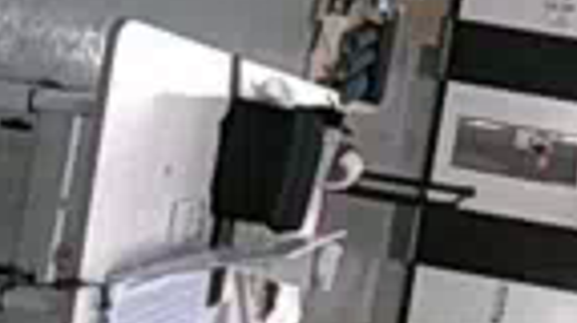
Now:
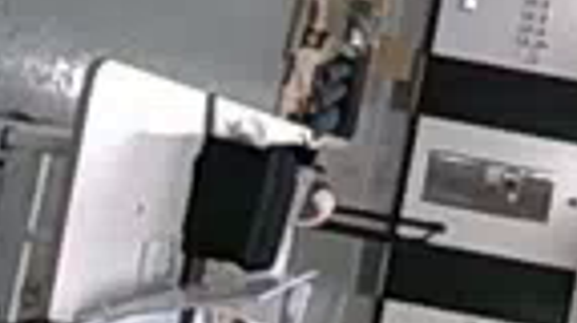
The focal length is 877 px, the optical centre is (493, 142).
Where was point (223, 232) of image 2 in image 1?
[252, 195]
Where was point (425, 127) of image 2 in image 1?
[454, 92]
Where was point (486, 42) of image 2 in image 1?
[513, 6]
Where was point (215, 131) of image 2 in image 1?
[241, 93]
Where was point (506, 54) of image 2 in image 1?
[534, 18]
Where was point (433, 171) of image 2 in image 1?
[462, 136]
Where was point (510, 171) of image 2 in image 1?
[539, 135]
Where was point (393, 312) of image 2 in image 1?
[424, 277]
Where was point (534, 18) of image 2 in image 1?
out of view
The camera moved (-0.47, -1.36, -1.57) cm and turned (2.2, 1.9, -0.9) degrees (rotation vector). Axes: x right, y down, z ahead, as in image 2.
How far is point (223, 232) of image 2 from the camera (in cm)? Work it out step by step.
Match in image 1: (252, 195)
Lens distortion: small
Without the rotation = (252, 195) rotated by (-2.2, -1.9, 0.9) degrees = (219, 226)
Disparity in y = 226 - 232 = -6 px, too small to triangulate
Depth: about 142.0 cm
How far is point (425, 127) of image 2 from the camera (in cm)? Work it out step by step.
Match in image 1: (454, 92)
Lens distortion: small
Without the rotation = (454, 92) rotated by (-2.2, -1.9, 0.9) degrees = (425, 125)
Disparity in y = 125 - 127 = -2 px, too small to triangulate
Depth: about 1060.6 cm
